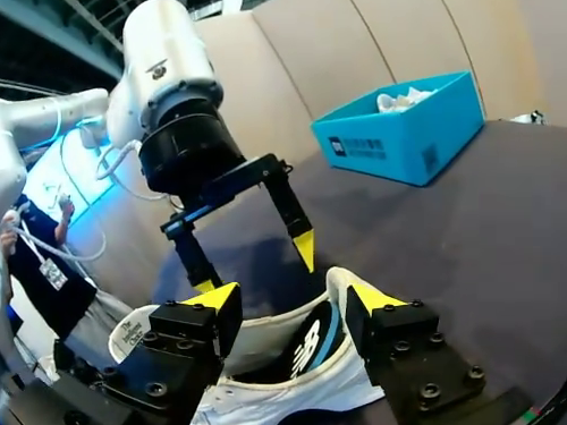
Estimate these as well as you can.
[request] How far away does pixel (271, 343) sit from the point where this was shot?
[reply] Pixel (271, 343) is at a depth of 0.194 m.
[request] Given pixel (372, 82) and pixel (392, 245), return the one closer to the camera.
[reply] Measured from the camera, the closer of pixel (372, 82) and pixel (392, 245) is pixel (392, 245).
[request] For pixel (141, 67) and pixel (244, 152), which is farther from the camera?
[reply] When pixel (141, 67) and pixel (244, 152) are compared by camera distance, the farther is pixel (244, 152).
[request] At what distance from the camera does pixel (191, 228) appear?
[reply] The camera sees pixel (191, 228) at a depth of 0.220 m.
[request] How far into the scene is pixel (257, 36), counting from the camera?
[reply] The distance between the lens and pixel (257, 36) is 1.522 m.
[request] how far apart pixel (392, 245) and pixel (372, 82)
[reply] The estimated distance from pixel (372, 82) to pixel (392, 245) is 1.867 m.
[request] Can you estimate how far pixel (271, 343) is from pixel (191, 228)?
[reply] Measured point to point, pixel (191, 228) and pixel (271, 343) are 0.132 m apart.
